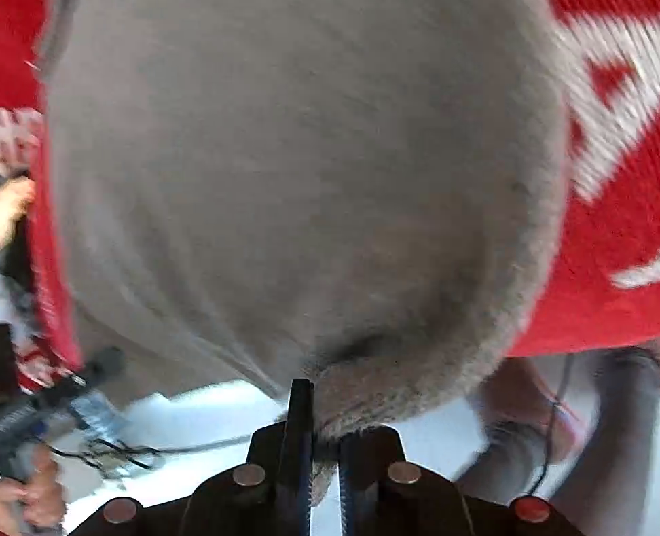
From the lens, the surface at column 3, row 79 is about 0.514 meters away.
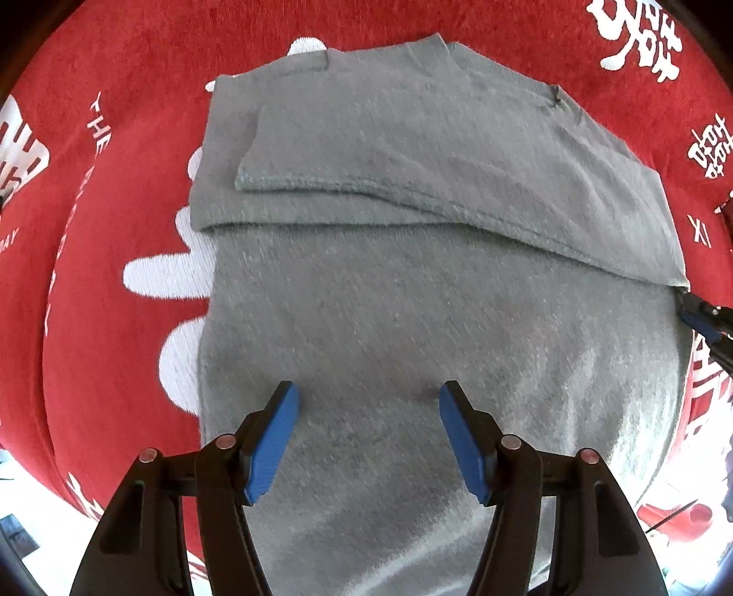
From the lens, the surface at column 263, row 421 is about 0.084 meters away.
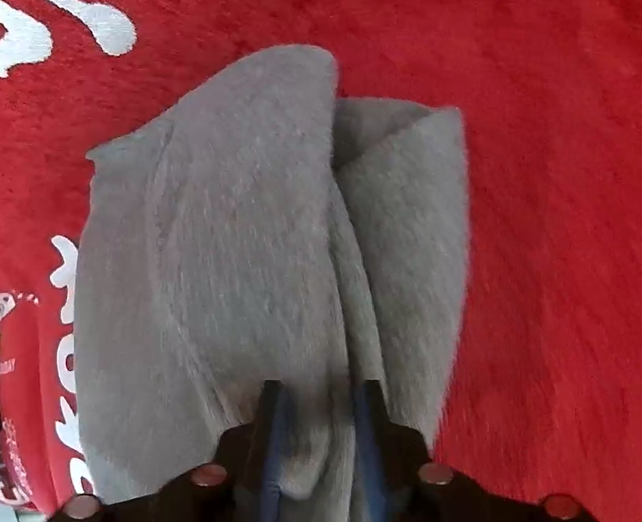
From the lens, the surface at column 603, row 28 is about 0.123 meters away.
